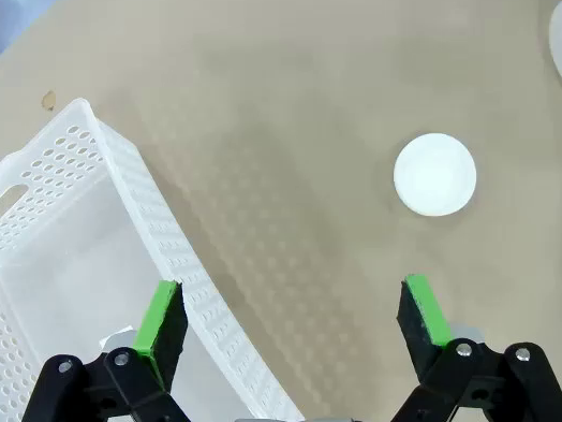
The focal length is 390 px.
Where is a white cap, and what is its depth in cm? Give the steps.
Pixel: (435, 173)
Edges: (434, 133), (434, 215)
Size in the image = 215 − 133 = 82 px
True size ≈ 5.4 cm
Distance from the camera = focal length × true size / size in the image = 390 × 5.4 / 82 = 25.7 cm
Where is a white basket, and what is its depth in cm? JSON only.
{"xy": [54, 275], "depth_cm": 26.8}
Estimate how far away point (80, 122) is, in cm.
20.8
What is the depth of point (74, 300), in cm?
26.4
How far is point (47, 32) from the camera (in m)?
0.298
